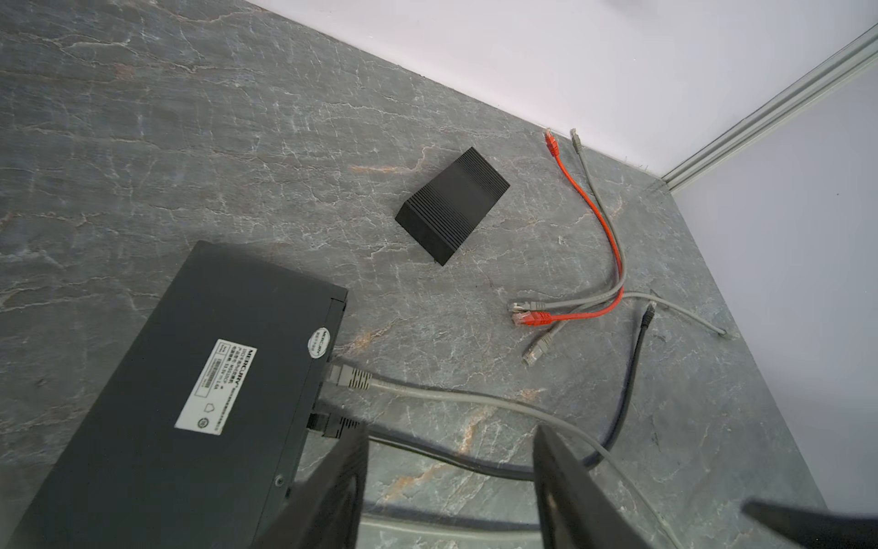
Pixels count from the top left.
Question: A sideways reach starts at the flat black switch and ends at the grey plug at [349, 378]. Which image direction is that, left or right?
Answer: Right

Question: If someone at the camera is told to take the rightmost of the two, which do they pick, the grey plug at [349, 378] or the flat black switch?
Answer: The grey plug

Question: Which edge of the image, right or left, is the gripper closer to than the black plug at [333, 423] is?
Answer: Right

